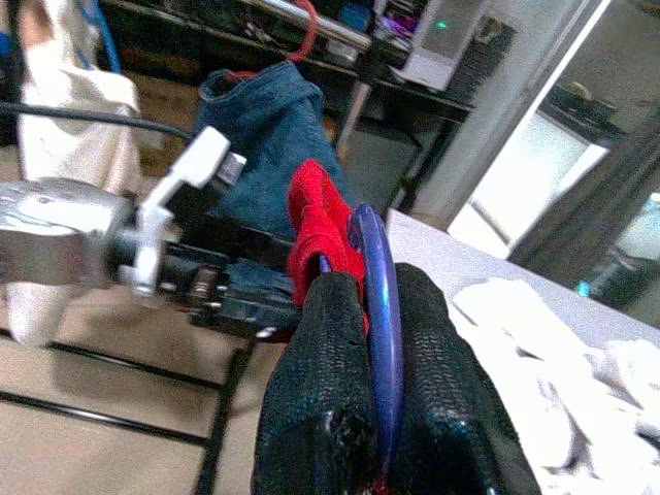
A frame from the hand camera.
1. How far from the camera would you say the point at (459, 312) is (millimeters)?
467 millimeters
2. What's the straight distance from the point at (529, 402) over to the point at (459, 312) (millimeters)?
135 millimeters
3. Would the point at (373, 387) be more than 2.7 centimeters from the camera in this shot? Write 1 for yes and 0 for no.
1
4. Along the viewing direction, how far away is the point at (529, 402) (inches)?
13.6 inches
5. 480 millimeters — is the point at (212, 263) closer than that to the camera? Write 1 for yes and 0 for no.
1
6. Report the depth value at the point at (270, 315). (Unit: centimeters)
22.6 centimeters
